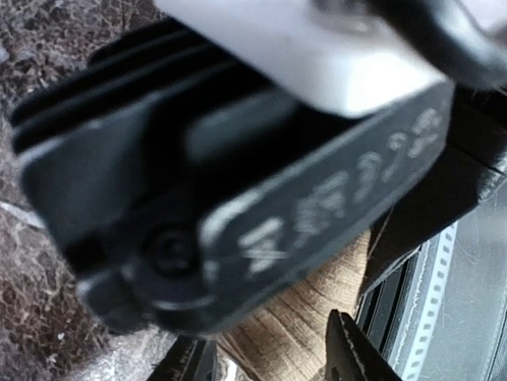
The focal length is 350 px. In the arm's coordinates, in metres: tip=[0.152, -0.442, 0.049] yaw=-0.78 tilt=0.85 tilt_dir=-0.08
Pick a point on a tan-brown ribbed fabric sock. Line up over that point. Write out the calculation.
Tan-brown ribbed fabric sock: pixel (277, 344)
Where the gripper would land: (209, 300)
Offset right in the image ≈ 0.006 m
Offset up in the image ≈ -0.009 m
Image right, in the arm's axes = (cos(yaw), sin(yaw)) = (cos(-0.78), sin(-0.78)) = (0.711, -0.703)
Image up, in the arm's axes = (-sin(yaw), cos(yaw)) = (0.703, 0.711)
Move = offset right × image right + offset up × image up = 0.006 × (0.711, -0.703) + (-0.009) × (0.703, 0.711) = (-0.002, -0.011) m
Target = tip + move = (0.152, -0.442) + (-0.002, -0.011) = (0.150, -0.453) m
Distance to move = √((-0.002)² + (-0.011)²) = 0.011 m
Lined up before the move (within 0.02 m)? 0.011 < 0.02, so yes
